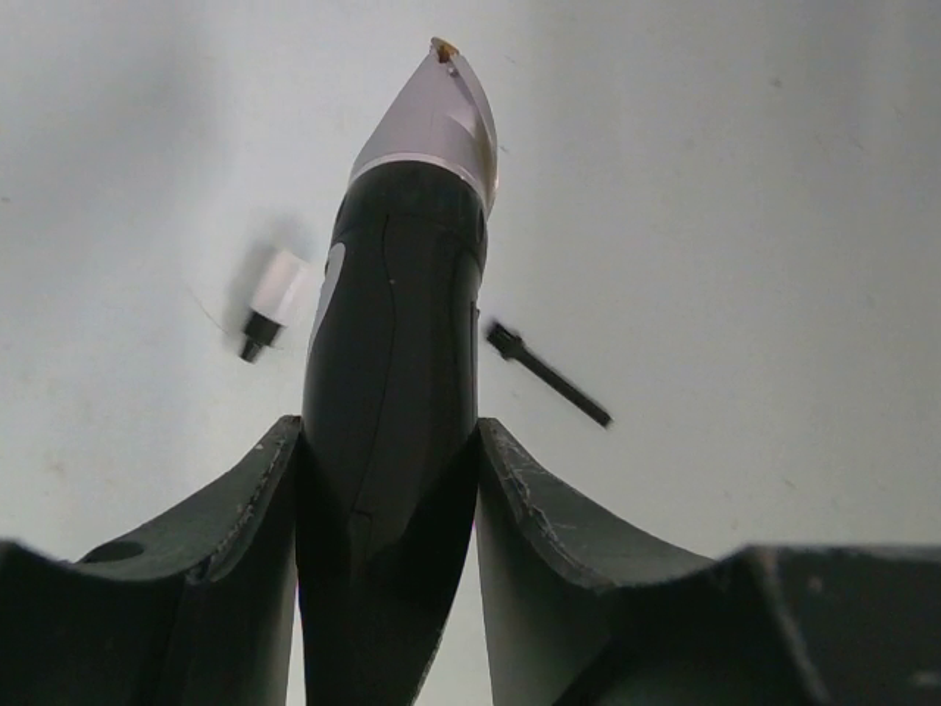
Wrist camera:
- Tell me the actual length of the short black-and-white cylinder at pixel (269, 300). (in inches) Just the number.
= 2.1
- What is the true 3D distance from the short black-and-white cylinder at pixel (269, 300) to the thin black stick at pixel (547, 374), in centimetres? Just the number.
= 14.3
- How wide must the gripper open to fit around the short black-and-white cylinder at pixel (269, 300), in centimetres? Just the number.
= 2.2
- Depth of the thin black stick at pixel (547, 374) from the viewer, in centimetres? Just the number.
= 32.4
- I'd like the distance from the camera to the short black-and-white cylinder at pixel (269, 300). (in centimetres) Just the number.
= 29.6
